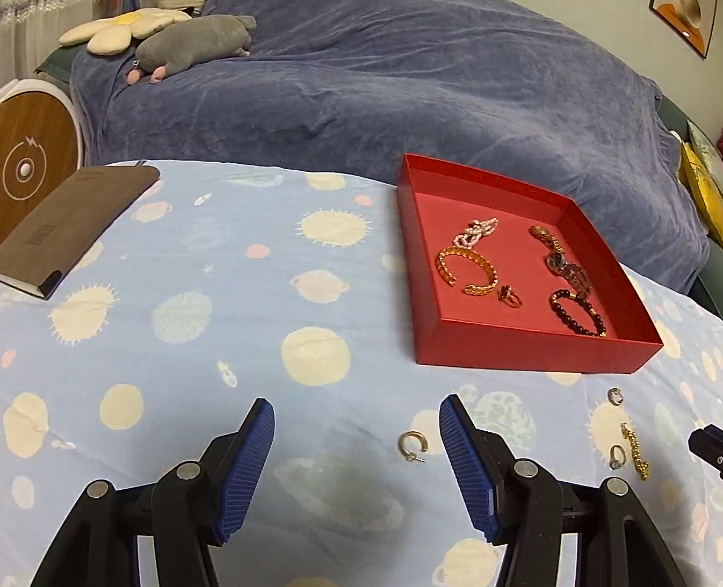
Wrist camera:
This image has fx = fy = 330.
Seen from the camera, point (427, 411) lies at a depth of 198 millimetres.
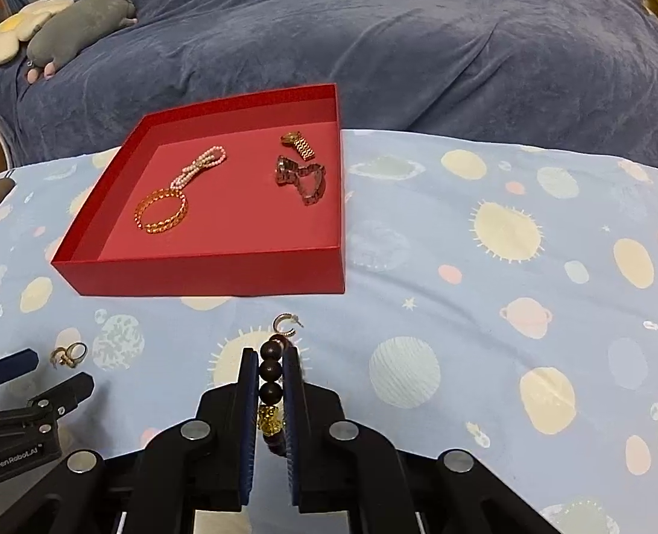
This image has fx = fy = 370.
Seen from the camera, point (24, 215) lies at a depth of 376 millimetres.
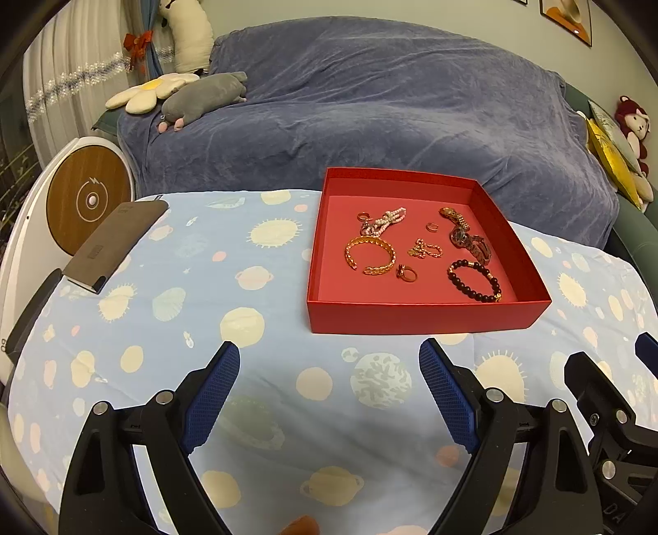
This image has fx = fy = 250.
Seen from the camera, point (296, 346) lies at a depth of 219 millimetres.
